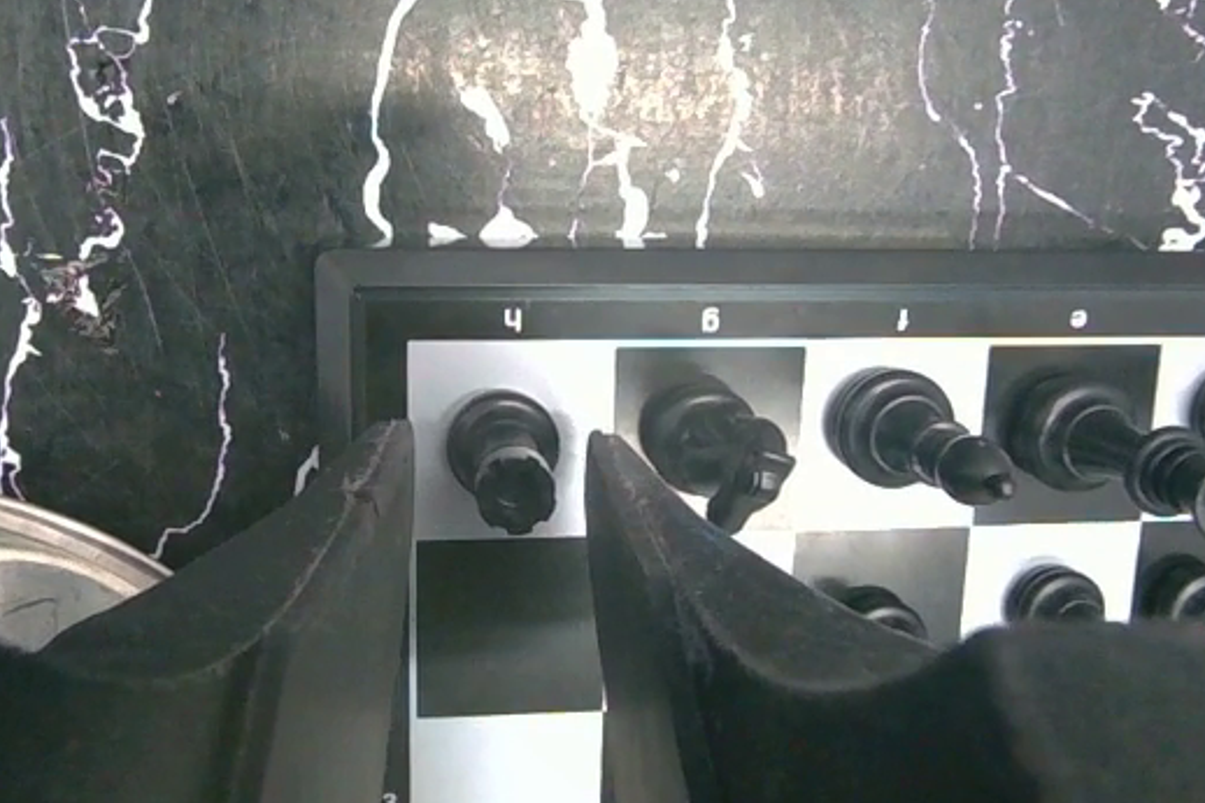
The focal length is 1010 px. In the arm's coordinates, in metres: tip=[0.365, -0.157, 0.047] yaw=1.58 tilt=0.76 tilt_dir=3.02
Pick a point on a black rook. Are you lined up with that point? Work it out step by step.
Black rook: at (501, 455)
Where the gripper would land if it went straight down: (492, 447)
Error right in the image: about 0.001 m
Error up in the image: about -0.001 m
Image right, in the arm's axes = (cos(yaw), sin(yaw)) = (cos(1.58), sin(1.58)) = (-0.009, 1.000)
Image up, in the arm's axes = (-sin(yaw), cos(yaw)) = (-1.000, -0.009)
Move = error right * image right + error up * image up = 0.001 * (-0.009, 1.000) + (-0.001) * (-1.000, -0.009) = (0.001, 0.001) m
Target = tip + move = (0.365, -0.157) + (0.001, 0.001) = (0.366, -0.156) m
Length of the move = sqrt(0.001^2 + 0.001^2) = 0.001 m
Lined up (within 0.02 m)? 0.001 < 0.02, so yes
